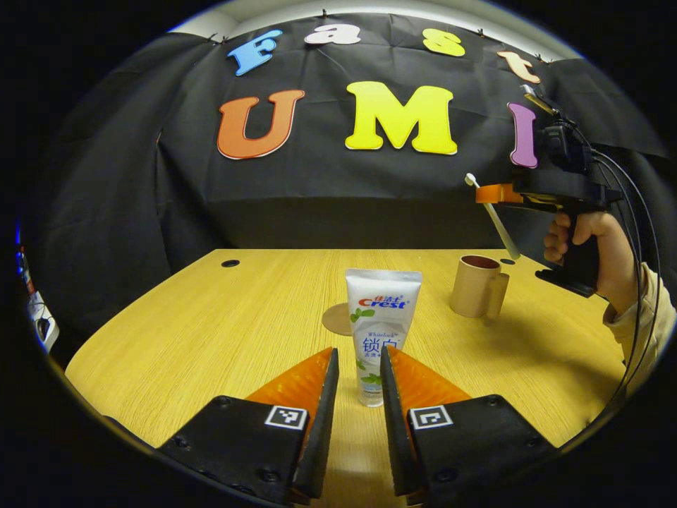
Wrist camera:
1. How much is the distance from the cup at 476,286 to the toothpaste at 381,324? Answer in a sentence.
The distance is about 24.6 centimeters.
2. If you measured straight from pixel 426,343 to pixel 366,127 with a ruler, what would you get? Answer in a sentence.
That's roughly 63.1 centimeters.
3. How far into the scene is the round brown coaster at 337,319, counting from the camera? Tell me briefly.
Close to 33.4 centimeters.
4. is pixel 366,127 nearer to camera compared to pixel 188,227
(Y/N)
Y.
